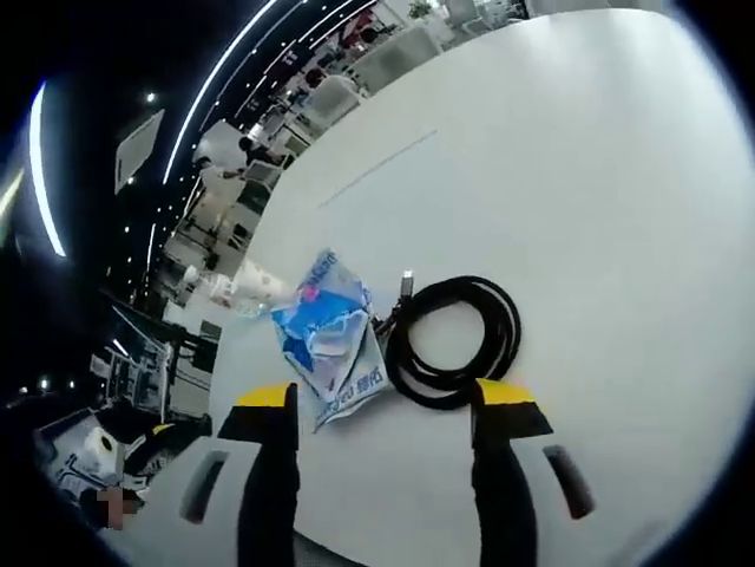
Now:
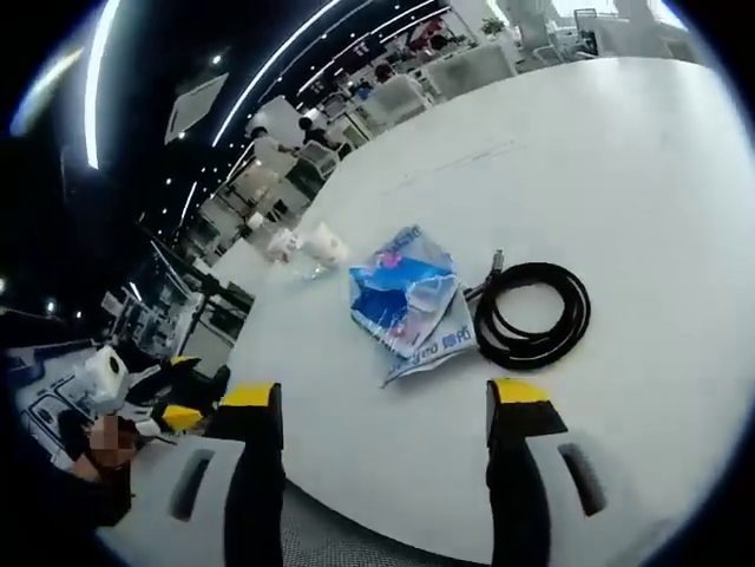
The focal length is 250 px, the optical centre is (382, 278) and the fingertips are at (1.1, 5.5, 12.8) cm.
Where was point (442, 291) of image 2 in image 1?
[350, 330]
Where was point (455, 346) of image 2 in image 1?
[369, 390]
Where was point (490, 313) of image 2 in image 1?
[404, 346]
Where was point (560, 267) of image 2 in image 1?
[481, 278]
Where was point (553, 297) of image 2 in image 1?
[474, 316]
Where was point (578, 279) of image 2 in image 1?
[502, 289]
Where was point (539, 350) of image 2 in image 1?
[459, 385]
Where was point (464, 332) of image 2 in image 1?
[376, 373]
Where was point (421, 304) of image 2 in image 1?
[329, 349]
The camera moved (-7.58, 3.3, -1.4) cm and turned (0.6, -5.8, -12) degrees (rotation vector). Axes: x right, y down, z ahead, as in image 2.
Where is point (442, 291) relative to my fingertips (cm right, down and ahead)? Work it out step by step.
Match in image 1: (350, 330)
Lens distortion: small
With the camera's turn undone = (350, 330) rotated by (-0.6, 5.8, 12) degrees = (365, 327)
Shift in x = 365 − 442 = -77 px
Pixels from centre = 365 − 382 = -17 px
Depth = (focal length × move right − pixels from centre × move ahead) ÷ shift = (250 × (-7.58) − (-17) × (-1.4)) ÷ (-77) = (-1895 − 23.8) ÷ (-77) = -1918.8 ÷ (-77) = 24.9 cm
Right of the camera = (x − centre x) × depth ÷ focal length = (442 − 382) × 24.9 ÷ 250 = 6.0 cm
Down from the camera = (y − centre y) × depth ÷ focal length = (291 − 278) × 24.9 ÷ 250 = 1.3 cm
Offset = (right, down, depth) − fingertips = (6.0, 1.3, 24.9) − (1.1, 5.5, 12.8) = (4.9, -4.2, 12.1) cm
Would closing now pinch that exact spot? no
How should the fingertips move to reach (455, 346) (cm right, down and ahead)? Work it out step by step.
Match in image 1: (369, 390)
Lens distortion: too large to triangulate
Estimated depth ≈ 20.8 cm
Right of the camera ≈ 6.5 cm
Down from the camera ≈ 6.0 cm
Offset = (right, down, depth) − fingertips = (6.5, 6.0, 20.8) − (1.1, 5.5, 12.8) = (5.4, 0.5, 8.0) cm
Would closing now pinch that exact spot? no
